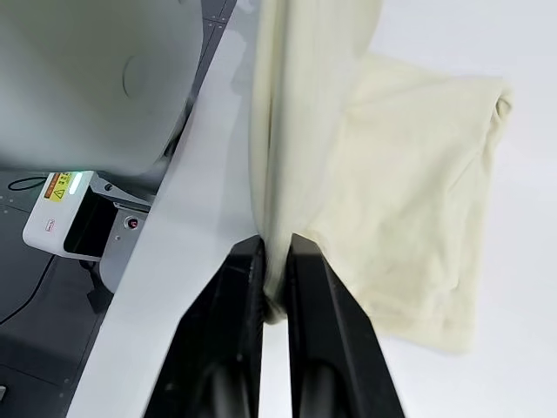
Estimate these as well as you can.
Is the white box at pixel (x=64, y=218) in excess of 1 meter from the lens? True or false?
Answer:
false
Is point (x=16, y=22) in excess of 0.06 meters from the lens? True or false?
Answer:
true
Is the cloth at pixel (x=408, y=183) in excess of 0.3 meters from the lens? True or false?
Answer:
false
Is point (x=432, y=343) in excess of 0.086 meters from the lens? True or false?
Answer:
true
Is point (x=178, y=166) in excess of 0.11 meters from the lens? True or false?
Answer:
true
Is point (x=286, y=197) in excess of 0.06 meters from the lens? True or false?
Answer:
true
